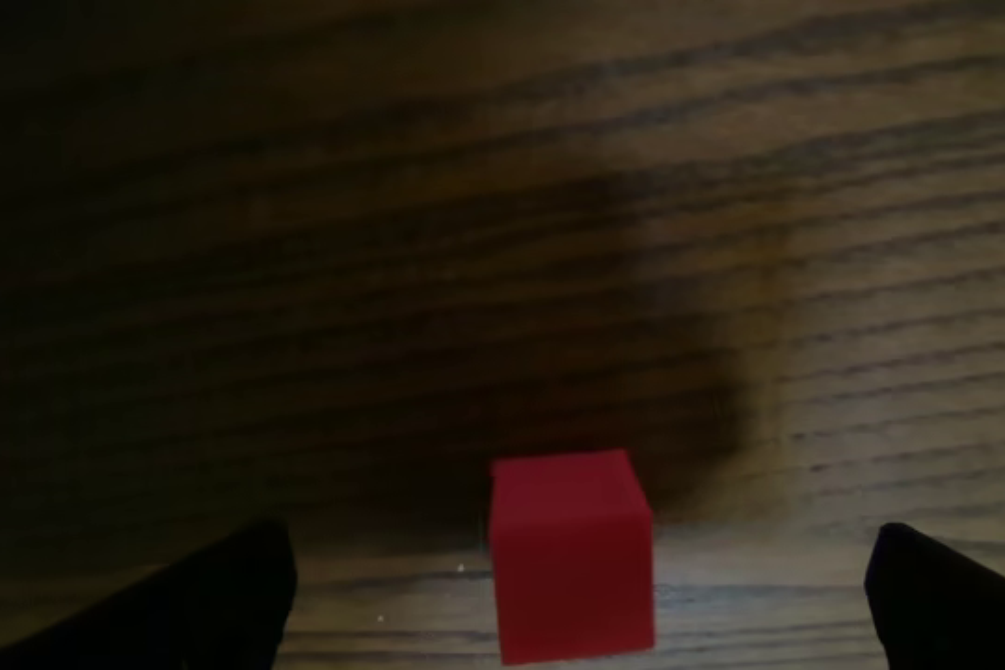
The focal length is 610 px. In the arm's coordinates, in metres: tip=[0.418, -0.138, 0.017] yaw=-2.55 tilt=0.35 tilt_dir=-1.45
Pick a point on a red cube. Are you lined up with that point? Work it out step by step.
Red cube: at (572, 555)
Going straight down, the gripper lands at: (574, 559)
Offset right in the image ≈ -0.001 m
Offset up in the image ≈ 0.003 m
Image right, in the arm's axes = (cos(yaw), sin(yaw)) = (cos(-2.55), sin(-2.55)) = (-0.830, -0.558)
Image up, in the arm's axes = (-sin(yaw), cos(yaw)) = (0.558, -0.830)
Move = offset right × image right + offset up × image up = -0.001 × (-0.830, -0.558) + 0.003 × (0.558, -0.830) = (0.003, -0.002) m
Goal = tip + move = (0.418, -0.138) + (0.003, -0.002) = (0.421, -0.140) m
Length of the move = √(0.003² + (-0.002)²) = 0.004 m
Lined up (within 0.02 m)? 0.004 < 0.02, so yes
